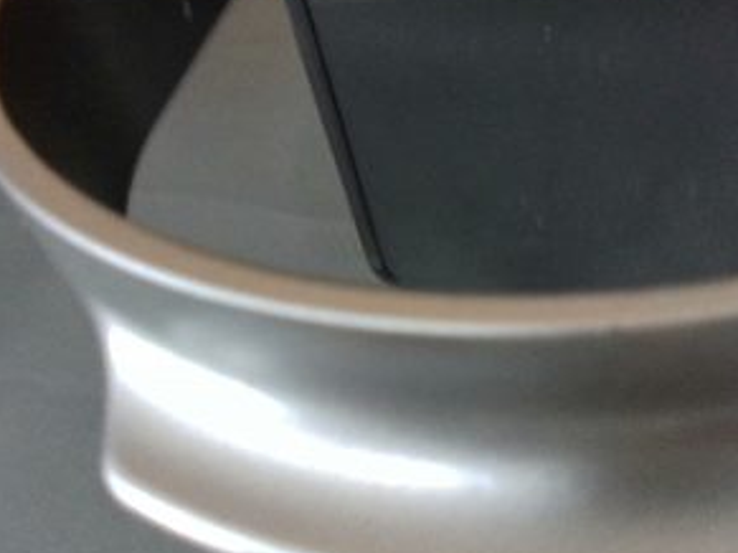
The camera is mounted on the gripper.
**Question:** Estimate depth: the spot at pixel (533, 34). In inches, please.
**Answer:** 6.7 in.

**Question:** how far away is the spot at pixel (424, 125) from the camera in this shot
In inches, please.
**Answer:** 7.9 in.

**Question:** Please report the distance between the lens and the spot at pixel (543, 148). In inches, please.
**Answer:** 7.9 in.

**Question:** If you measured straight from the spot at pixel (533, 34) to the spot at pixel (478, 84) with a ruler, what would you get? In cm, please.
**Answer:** 2.0 cm.

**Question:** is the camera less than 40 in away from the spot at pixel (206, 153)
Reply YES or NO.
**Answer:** YES.

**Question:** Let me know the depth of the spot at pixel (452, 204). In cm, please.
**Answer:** 22.8 cm.

